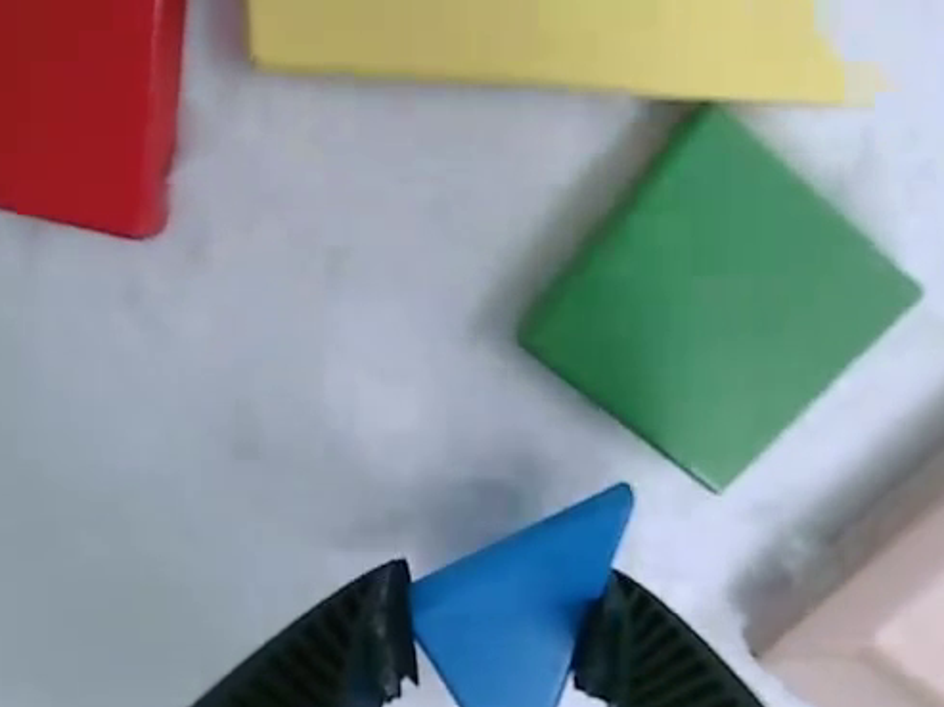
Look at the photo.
more remote of the green square at (x=719, y=319) and the tray at (x=939, y=631) - The tray
further back: the red triangle at (x=18, y=96) or the small blue triangle at (x=516, y=635) - The small blue triangle
required jaw opening for the green square at (x=719, y=319) - 37 mm
the tray at (x=939, y=631) to the green square at (x=719, y=319) straight line - 68 mm
real distance the red triangle at (x=18, y=96) to the small blue triangle at (x=516, y=635) - 88 mm
